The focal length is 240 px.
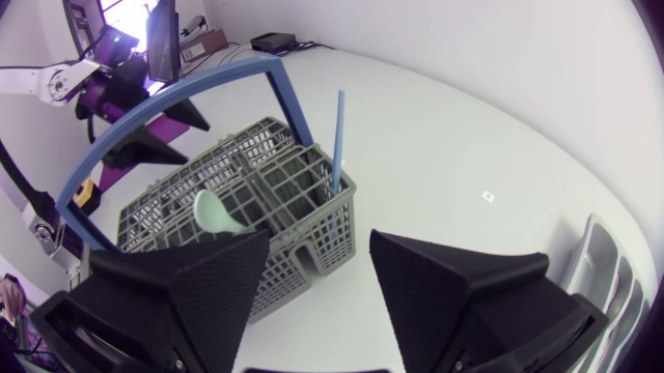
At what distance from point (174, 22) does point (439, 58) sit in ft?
2.73

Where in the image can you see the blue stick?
[338, 140]

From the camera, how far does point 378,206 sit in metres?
0.30

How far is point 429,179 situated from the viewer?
0.31 m

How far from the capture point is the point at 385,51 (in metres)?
0.61

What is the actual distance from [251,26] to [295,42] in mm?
630

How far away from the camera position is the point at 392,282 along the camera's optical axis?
0.285ft

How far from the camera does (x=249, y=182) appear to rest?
0.19 m

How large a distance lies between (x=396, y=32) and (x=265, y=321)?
685mm

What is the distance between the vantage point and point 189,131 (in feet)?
1.74

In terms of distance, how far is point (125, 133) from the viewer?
0.355 ft

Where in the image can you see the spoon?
[217,216]

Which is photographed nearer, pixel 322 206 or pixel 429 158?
pixel 322 206

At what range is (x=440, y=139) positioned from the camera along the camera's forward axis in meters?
0.36

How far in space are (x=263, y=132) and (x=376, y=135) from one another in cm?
22.1

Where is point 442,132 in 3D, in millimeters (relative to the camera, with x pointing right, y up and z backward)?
(214, 76, -378)

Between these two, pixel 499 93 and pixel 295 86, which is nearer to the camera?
pixel 499 93

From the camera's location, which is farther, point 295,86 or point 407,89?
point 295,86

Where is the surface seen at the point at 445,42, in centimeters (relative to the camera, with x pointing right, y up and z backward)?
(29.0, 31.1, -43.9)
